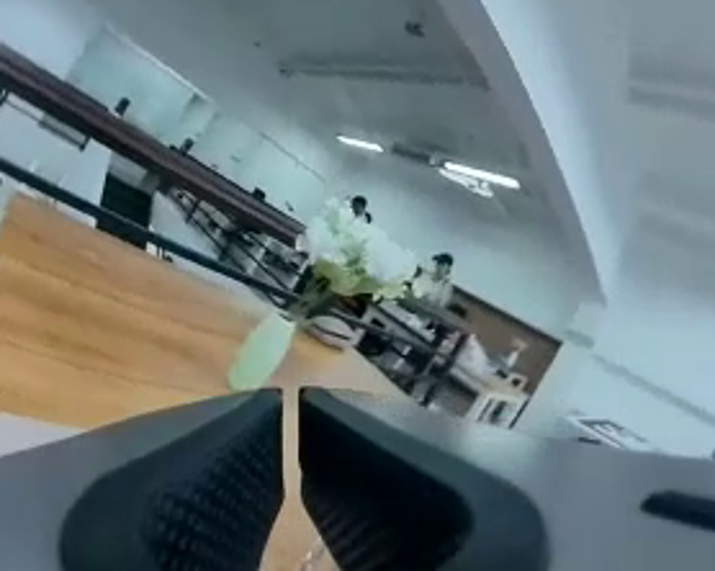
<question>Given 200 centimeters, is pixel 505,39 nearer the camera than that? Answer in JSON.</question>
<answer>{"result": true}</answer>
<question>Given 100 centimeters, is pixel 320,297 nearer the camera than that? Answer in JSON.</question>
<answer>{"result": true}</answer>
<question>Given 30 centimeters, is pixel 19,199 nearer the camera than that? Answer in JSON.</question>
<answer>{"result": false}</answer>
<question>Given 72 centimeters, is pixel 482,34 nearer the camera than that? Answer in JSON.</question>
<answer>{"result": false}</answer>
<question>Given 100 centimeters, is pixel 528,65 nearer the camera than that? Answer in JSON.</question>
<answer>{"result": false}</answer>
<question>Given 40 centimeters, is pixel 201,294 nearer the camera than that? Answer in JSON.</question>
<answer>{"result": false}</answer>
